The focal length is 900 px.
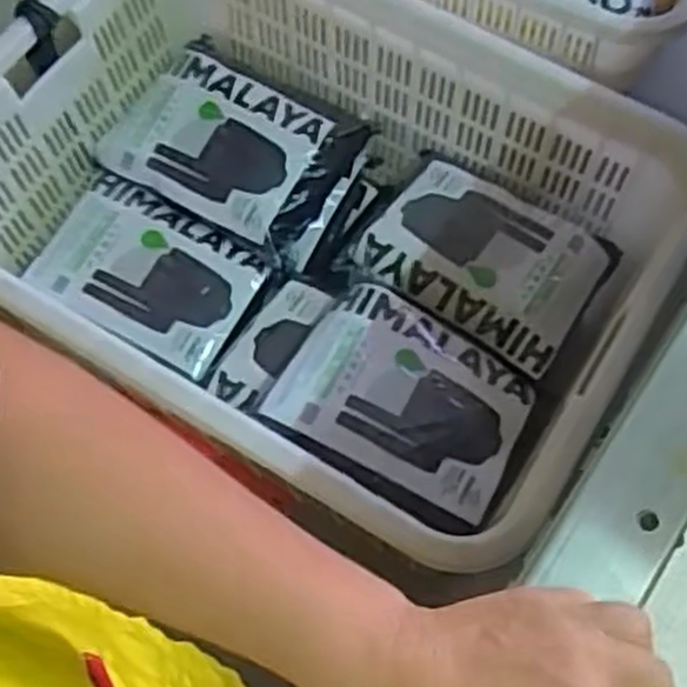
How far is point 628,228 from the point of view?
1161 millimetres

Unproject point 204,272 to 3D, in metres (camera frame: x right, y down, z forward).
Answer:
(-0.183, -0.094, 1.211)

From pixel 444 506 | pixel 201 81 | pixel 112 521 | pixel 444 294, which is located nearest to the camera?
pixel 112 521

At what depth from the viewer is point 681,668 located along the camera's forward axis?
0.384 m

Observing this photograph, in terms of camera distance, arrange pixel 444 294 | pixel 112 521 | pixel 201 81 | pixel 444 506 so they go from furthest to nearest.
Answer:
pixel 201 81
pixel 444 294
pixel 444 506
pixel 112 521

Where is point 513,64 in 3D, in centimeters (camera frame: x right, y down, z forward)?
(20.2, -33.0, 106.9)

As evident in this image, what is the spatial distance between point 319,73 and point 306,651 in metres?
1.056

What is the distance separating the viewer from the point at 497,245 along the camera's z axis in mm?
1141

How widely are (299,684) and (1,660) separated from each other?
0.361 feet

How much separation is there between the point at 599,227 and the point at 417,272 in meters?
0.262

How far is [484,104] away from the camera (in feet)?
3.769

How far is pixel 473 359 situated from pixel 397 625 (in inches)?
30.25

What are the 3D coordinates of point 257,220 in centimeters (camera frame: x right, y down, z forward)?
(-11.3, -16.3, 120.9)

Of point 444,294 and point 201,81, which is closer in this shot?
point 444,294

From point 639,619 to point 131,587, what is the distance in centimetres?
20.0

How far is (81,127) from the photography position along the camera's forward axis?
1229mm

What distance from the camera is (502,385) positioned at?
1083 mm

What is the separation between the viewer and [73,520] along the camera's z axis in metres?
0.344

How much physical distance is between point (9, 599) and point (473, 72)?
0.894 m

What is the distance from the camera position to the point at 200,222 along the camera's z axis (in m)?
1.232

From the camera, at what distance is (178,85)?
1.266 m

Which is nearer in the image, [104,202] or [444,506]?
[444,506]

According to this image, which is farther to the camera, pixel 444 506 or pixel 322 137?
pixel 322 137
